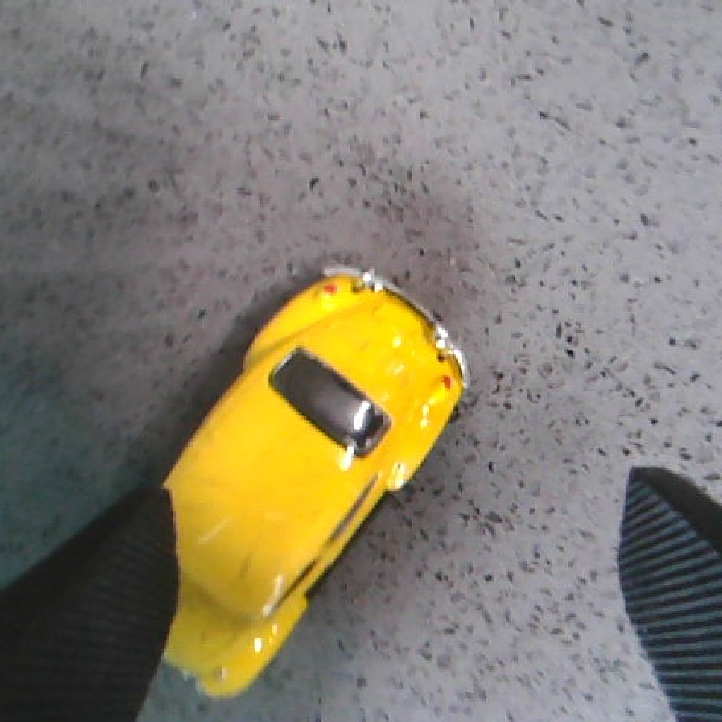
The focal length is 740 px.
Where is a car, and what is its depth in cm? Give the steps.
Pixel: (344, 395)
Edges: (205, 419), (356, 530)
Apparent span = √((356 - 205)² + (530 - 419)²) = 187 px
Physical span ≈ 4.0 cm
Distance = focal length · physical span / apparent span = 740 · 4.0 / 187 = 15.8 cm
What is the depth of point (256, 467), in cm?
15.5
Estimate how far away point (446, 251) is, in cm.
17.3
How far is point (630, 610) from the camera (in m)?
0.103
